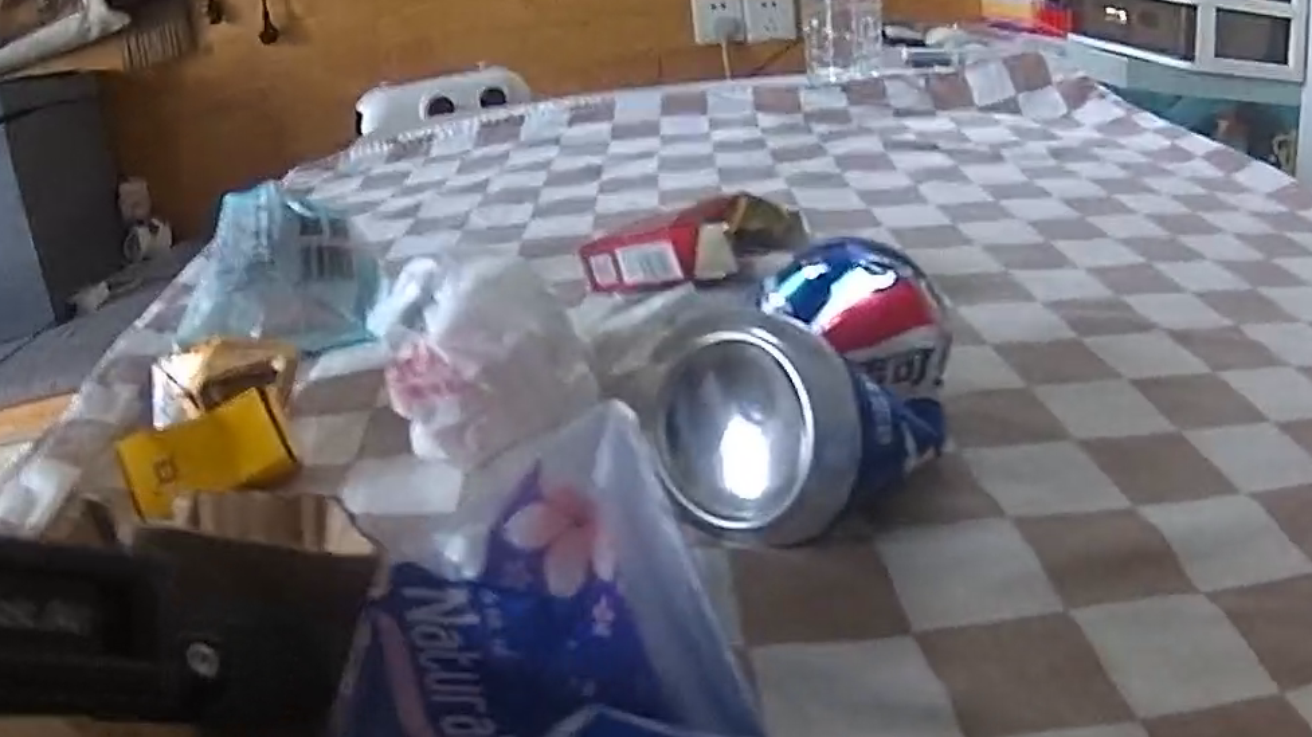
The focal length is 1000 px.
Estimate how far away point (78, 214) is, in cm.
136.7
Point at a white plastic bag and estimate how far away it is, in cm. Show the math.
Position in the image: (486, 364)
Opposite edges: (388, 392), (562, 306)
Size in pixels = √((562 − 388)² + (392 − 306)²) = 194 px
True size ≈ 4.6 cm
Depth = focal length × true size ÷ size in pixels = 1000 × 4.6 ÷ 194 = 23.7 cm
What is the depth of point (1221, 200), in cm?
52.8
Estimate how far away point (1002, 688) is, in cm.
20.6
